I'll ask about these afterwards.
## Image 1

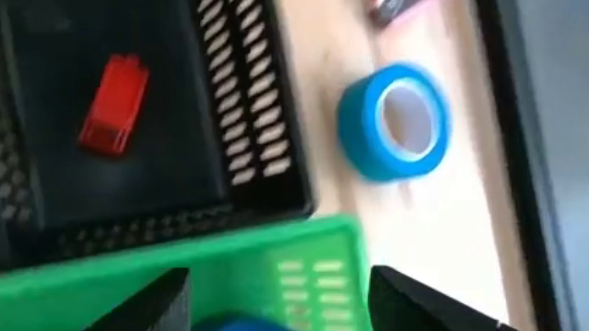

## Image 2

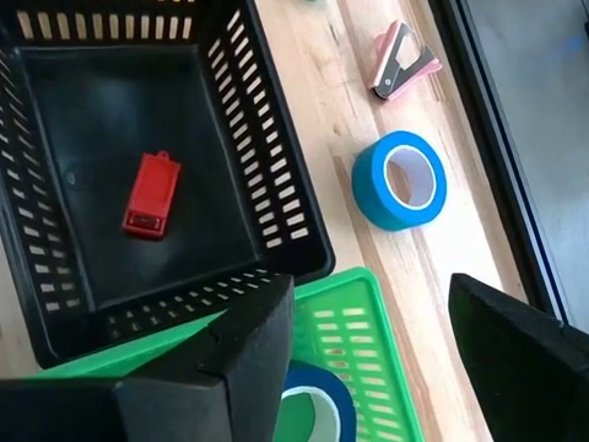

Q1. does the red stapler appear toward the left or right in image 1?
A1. left

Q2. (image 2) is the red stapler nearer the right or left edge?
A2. left

